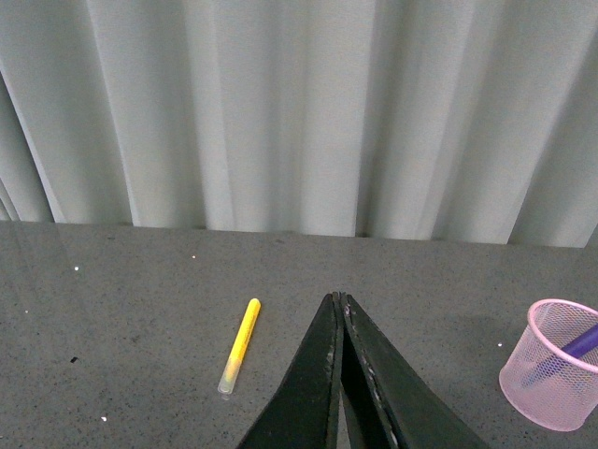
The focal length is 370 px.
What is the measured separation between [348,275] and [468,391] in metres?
0.225

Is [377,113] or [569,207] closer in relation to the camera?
[377,113]

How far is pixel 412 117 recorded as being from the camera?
55.1 centimetres

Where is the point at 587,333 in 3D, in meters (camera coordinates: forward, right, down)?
(0.360, 0.281, 0.101)

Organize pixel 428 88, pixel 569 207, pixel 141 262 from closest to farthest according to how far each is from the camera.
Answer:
pixel 428 88 < pixel 141 262 < pixel 569 207

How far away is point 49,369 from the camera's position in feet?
1.294

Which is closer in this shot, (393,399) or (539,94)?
(393,399)

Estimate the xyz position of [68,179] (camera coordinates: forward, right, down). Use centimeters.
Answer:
(61.9, -38.5, -8.5)

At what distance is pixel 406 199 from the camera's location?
2.040ft

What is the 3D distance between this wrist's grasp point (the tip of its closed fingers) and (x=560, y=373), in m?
0.338

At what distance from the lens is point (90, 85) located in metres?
0.556

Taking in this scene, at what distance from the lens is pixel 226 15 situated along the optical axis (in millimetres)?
470

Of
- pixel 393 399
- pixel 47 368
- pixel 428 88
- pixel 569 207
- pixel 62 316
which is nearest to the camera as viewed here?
pixel 393 399

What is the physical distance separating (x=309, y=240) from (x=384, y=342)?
568 mm

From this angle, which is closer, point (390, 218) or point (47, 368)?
point (47, 368)

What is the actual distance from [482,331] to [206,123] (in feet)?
1.571

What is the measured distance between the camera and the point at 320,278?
55.6cm

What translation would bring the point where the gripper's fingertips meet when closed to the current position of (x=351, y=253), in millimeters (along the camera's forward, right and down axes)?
(514, 79, 18)

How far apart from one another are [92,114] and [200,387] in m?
0.456

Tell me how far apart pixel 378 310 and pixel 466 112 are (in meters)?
0.328

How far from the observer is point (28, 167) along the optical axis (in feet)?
2.033

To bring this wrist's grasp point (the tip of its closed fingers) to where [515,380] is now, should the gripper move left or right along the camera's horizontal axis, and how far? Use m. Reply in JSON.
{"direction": "right", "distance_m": 0.211}

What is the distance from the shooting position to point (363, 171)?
60.9cm

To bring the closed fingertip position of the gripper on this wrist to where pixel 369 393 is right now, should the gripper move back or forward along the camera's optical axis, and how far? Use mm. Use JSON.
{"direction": "back", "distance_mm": 35}

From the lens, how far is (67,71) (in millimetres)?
540

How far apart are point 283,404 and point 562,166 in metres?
0.717

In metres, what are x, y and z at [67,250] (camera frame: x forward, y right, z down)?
(0.592, -0.370, 0.032)
